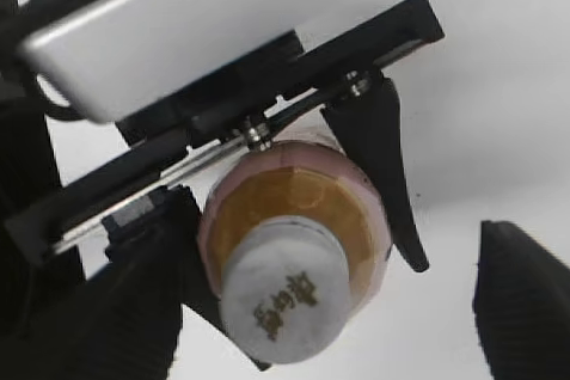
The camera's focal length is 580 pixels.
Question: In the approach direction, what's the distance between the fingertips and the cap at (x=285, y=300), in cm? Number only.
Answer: 0.9

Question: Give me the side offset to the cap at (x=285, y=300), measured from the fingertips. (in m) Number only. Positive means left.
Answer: 0.011

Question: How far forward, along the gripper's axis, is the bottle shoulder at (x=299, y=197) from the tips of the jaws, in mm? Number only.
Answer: 54

